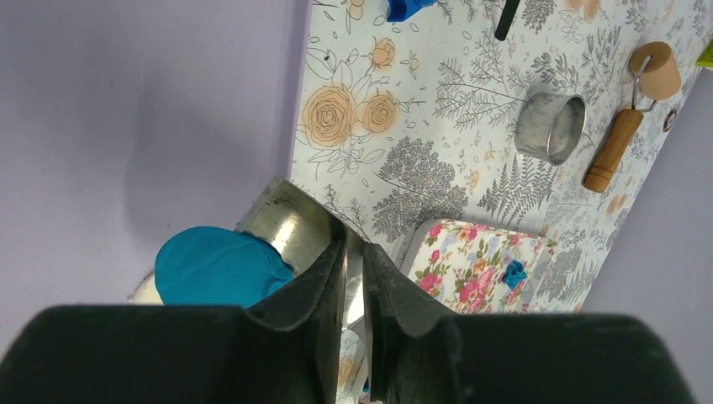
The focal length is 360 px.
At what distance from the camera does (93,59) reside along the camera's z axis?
150mm

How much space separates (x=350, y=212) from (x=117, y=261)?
149 mm

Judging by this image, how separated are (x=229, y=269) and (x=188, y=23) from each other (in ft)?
0.380

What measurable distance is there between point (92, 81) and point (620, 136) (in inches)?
22.56

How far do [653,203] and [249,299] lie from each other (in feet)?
2.703

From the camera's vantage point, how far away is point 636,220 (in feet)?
2.312

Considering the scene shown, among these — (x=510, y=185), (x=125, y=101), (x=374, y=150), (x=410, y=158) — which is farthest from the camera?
(x=510, y=185)

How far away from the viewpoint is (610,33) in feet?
1.326

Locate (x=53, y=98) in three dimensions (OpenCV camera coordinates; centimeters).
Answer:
(-12.6, -4.4, 14.7)

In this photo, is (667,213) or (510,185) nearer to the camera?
(510,185)

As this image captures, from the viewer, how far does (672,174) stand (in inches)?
26.55

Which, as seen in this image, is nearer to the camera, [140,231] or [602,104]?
[140,231]

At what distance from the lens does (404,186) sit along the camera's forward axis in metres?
0.295

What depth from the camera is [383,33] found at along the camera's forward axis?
23.2cm

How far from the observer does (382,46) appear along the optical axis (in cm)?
23.5

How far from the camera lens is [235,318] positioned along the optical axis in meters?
0.035

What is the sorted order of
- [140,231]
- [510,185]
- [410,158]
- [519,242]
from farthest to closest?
1. [519,242]
2. [510,185]
3. [410,158]
4. [140,231]

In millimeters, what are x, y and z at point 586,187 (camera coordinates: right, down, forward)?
(323, -26, 507)

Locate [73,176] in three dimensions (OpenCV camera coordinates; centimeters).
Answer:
(-12.8, -1.3, 16.1)

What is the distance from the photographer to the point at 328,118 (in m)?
0.231

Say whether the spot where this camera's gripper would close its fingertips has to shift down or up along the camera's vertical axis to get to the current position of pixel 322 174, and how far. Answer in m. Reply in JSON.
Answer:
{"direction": "up", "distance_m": 0.040}

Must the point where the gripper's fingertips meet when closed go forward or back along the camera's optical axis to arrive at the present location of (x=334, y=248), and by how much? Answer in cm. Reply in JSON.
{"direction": "back", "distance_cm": 2.2}

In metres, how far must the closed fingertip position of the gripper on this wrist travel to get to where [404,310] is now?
0.074

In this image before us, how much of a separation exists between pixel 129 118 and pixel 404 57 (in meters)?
0.172

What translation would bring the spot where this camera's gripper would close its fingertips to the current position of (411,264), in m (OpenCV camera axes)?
(0.048, 0.032, 0.165)

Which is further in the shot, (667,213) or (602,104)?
(667,213)

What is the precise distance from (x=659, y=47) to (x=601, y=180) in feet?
0.561
